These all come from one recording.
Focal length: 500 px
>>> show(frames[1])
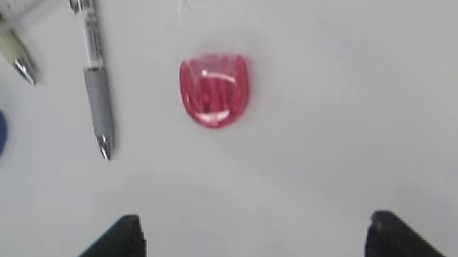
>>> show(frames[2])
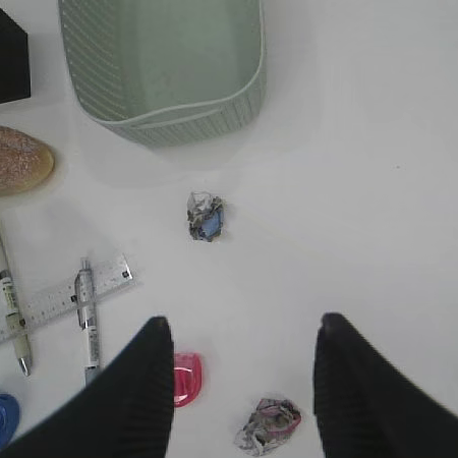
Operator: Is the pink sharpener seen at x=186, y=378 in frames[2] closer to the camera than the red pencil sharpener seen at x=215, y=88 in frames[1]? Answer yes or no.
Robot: No.
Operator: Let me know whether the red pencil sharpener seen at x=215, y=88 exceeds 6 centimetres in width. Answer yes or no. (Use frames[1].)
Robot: No.
